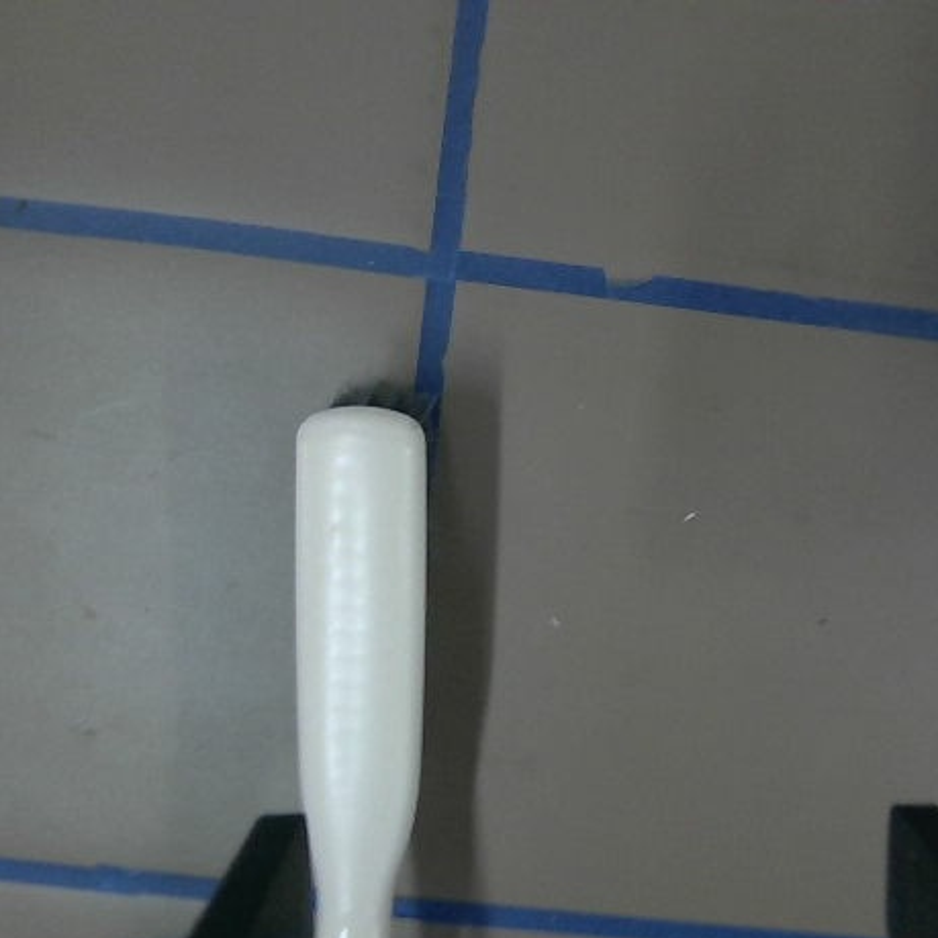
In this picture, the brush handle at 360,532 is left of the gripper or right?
left

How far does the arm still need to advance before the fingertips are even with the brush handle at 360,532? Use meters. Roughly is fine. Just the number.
0.12

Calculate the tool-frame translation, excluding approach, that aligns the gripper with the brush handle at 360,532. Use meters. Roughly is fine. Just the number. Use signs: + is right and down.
(-0.06, -0.04)

